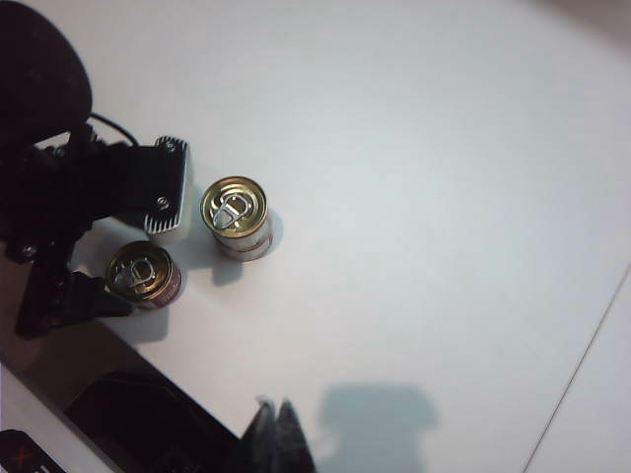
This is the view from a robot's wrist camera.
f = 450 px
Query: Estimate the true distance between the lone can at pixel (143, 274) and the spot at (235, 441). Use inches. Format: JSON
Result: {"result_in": 6.3}
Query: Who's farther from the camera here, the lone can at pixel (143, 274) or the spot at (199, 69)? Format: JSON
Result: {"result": "spot at (199, 69)"}
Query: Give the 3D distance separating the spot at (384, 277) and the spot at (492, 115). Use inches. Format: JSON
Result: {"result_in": 8.9}
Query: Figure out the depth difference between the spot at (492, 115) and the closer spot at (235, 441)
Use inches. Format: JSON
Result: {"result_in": 4.7}
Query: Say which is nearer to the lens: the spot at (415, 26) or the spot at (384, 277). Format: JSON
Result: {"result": "spot at (384, 277)"}
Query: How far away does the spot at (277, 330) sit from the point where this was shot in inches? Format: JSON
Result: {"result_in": 15.8}
